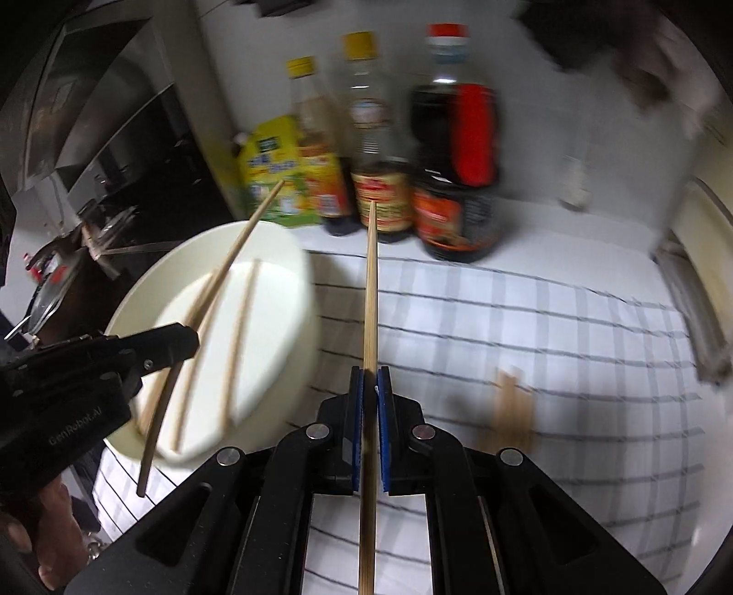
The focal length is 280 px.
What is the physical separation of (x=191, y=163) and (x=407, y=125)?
1.028ft

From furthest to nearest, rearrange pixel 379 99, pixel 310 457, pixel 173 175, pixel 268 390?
pixel 173 175 → pixel 379 99 → pixel 268 390 → pixel 310 457

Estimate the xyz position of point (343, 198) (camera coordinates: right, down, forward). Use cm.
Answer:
(-3.1, -14.1, 32.7)

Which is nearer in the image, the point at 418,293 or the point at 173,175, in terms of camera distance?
the point at 418,293

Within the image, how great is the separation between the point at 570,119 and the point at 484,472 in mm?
357

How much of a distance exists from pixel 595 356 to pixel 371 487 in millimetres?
238

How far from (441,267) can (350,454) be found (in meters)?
0.233

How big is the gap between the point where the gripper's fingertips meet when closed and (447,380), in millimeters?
119

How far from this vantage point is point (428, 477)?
0.219 feet

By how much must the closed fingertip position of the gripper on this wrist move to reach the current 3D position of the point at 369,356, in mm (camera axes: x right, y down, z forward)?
(-1, -16, -1)

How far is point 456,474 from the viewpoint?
0.200 ft

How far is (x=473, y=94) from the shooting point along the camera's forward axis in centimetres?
16.2

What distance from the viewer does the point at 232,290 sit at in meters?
0.310

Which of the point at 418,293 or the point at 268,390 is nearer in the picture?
the point at 268,390

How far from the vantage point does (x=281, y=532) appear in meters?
0.043

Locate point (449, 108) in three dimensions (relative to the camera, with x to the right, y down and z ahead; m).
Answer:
(0.070, -0.176, 0.190)

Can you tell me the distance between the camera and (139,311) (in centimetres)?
28.5

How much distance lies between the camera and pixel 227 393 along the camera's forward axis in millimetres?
226

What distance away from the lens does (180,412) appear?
0.716 ft

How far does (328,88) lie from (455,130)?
0.506ft

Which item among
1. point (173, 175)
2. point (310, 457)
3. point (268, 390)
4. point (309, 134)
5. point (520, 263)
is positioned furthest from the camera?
point (173, 175)

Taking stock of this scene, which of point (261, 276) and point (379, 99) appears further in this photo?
point (261, 276)

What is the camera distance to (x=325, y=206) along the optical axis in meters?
0.336

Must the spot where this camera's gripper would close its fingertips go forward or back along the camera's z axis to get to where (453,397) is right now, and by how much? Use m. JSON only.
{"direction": "forward", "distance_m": 0.087}

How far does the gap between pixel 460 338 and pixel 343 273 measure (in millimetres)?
142

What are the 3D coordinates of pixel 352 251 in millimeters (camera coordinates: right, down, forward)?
(-20, -79, 356)

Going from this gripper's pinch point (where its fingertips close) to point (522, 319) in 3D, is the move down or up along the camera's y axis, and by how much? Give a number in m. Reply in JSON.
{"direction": "up", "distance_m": 0.030}
